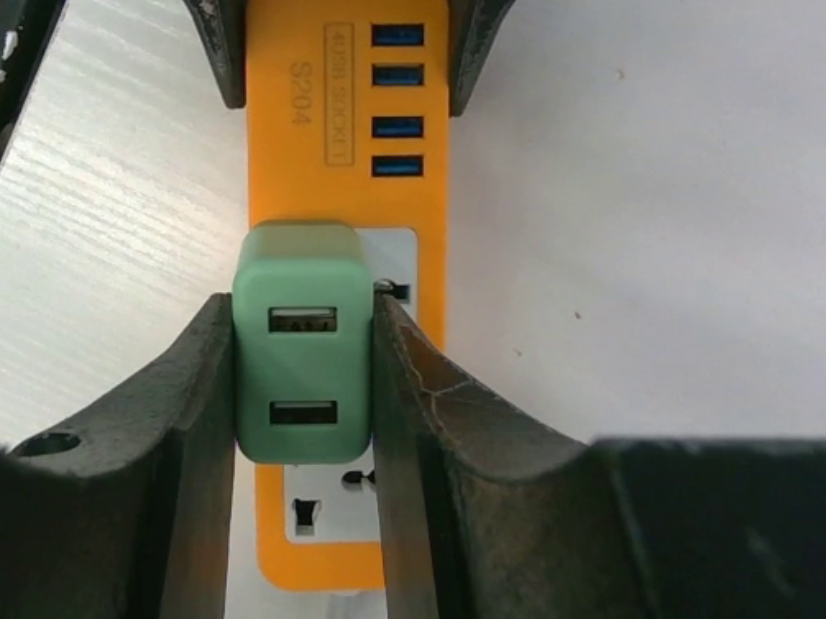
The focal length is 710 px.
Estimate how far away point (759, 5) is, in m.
0.200
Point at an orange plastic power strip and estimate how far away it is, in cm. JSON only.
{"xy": [317, 10], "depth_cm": 16.7}
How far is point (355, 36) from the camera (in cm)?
16.8
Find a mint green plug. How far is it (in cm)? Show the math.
Location: (302, 283)
Opposite edges: (302, 224), (302, 462)
Size in the image = 462 - 224 = 238 px
True size ~ 4.6 cm
Distance = focal length * true size / size in the image = 710 * 4.6 / 238 = 13.7 cm
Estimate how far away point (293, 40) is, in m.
0.167
